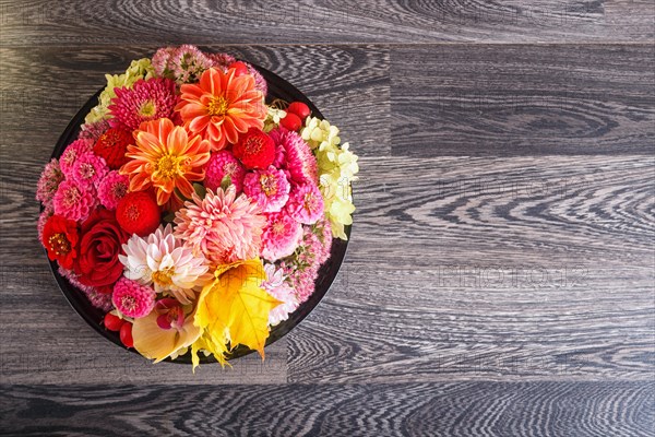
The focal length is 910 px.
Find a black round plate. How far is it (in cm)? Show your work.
Pixel: (277, 330)
Endpoints: (50, 262), (349, 227)
Apparent size = √((349 − 50)² + (262 − 227)²) = 301 px
Real size ≈ 33.6 cm
Distance from the camera = focal length × real size / apparent size = 910 × 33.6 / 301 = 101.6 cm
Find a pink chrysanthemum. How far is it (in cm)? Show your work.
Pixel: (222, 226)
Endpoints: (175, 216), (260, 234)
Apparent size = √((260 − 175)² + (234 − 216)²) = 87 px
Real size ≈ 7.8 cm
Distance from the camera = focal length × real size / apparent size = 910 × 7.8 / 87 = 81.6 cm
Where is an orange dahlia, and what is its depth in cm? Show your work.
Pixel: (222, 106)
Endpoints: (176, 109), (263, 103)
Apparent size = √((263 − 176)² + (109 − 103)²) = 87 px
Real size ≈ 8.2 cm
Distance from the camera = focal length × real size / apparent size = 910 × 8.2 / 87 = 85.8 cm
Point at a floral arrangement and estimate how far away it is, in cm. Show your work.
Pixel: (195, 204)
Endpoints: (93, 305), (298, 102)
Apparent size = √((298 − 93)² + (305 − 102)²) = 289 px
Real size ≈ 27.1 cm
Distance from the camera = focal length × real size / apparent size = 910 × 27.1 / 289 = 85.3 cm
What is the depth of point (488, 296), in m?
1.177
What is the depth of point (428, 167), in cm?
118.4
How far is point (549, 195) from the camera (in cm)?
118.8
